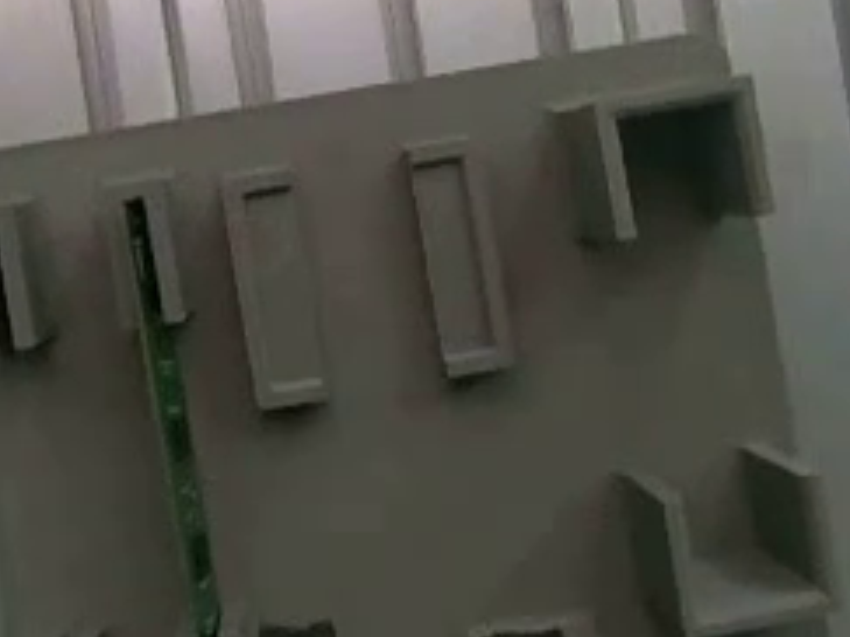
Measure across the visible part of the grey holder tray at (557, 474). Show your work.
True span ≈ 20.5 cm
Edges: (0, 579), (790, 447)
Span in pixels = sqrt((790 - 0)^2 + (579 - 447)^2) = 801 px
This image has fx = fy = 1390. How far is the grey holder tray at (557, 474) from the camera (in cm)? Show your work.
Depth = focal length * true span / span in pixels = 1390 * 20.5 / 801 = 35.6 cm
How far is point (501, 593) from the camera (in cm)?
35.3
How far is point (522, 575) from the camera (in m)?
0.354
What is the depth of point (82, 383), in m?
0.352
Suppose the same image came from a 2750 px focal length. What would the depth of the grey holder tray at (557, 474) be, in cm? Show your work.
Depth = focal length * true span / span in pixels = 2750 * 20.5 / 801 = 70.4 cm
